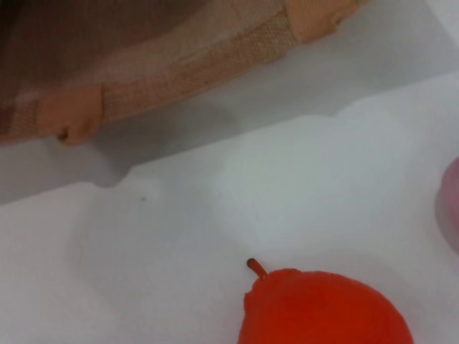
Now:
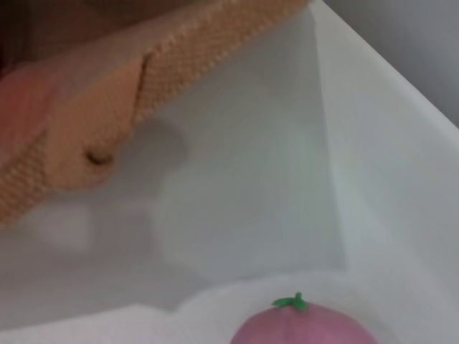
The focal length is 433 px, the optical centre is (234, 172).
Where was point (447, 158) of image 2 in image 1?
out of view
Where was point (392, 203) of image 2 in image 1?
out of view
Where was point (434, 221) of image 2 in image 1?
out of view
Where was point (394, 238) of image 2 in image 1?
out of view
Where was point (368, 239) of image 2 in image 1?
out of view
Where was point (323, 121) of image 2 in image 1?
out of view
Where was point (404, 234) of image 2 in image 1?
out of view
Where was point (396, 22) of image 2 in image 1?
out of view
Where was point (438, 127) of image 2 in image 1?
out of view
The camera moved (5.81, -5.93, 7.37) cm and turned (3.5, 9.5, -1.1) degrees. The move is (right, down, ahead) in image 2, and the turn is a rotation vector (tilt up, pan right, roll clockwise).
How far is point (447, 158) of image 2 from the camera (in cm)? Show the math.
In image 1: out of view, so can't triangulate
Depth by eye ~ 30.1 cm
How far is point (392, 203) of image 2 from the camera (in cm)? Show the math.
In image 1: out of view, so can't triangulate
Depth by eye ~ 28.0 cm
